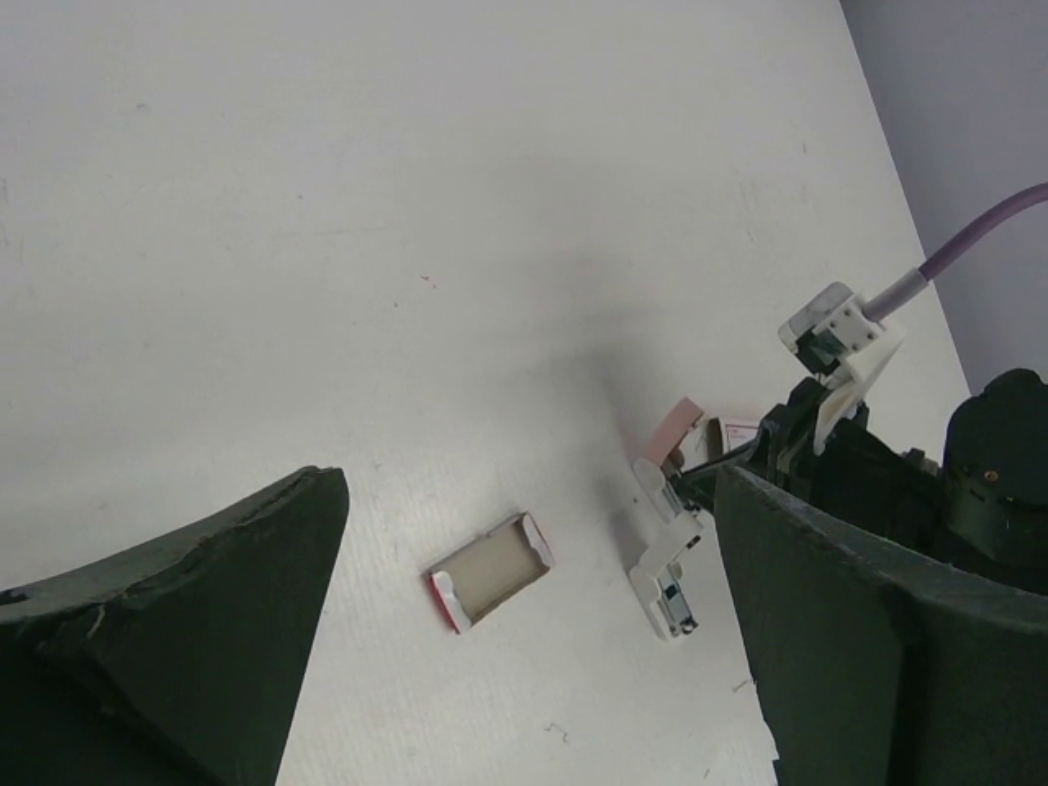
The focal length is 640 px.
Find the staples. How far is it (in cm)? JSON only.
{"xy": [488, 570], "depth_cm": 38.2}
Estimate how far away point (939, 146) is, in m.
0.72
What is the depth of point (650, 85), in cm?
54.4
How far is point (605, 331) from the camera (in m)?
0.47
